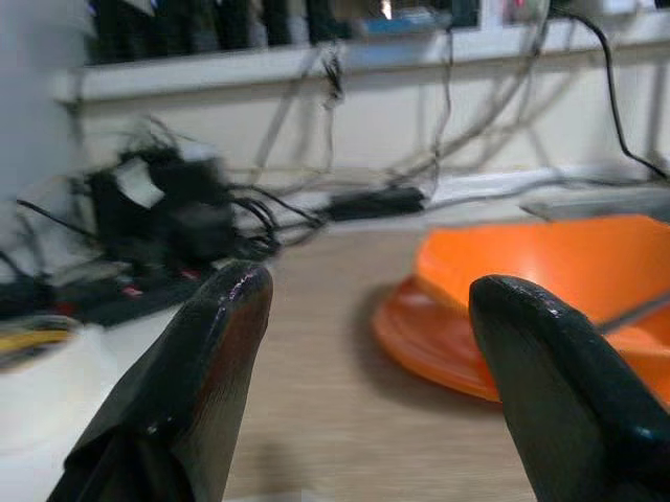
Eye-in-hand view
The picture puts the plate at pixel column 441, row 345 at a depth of 0.25 meters.
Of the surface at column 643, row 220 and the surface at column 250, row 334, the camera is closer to the surface at column 250, row 334.
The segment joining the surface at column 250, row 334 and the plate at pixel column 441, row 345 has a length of 0.19 meters.
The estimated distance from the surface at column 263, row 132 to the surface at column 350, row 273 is 0.31 meters.
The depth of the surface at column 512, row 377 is 0.08 meters.
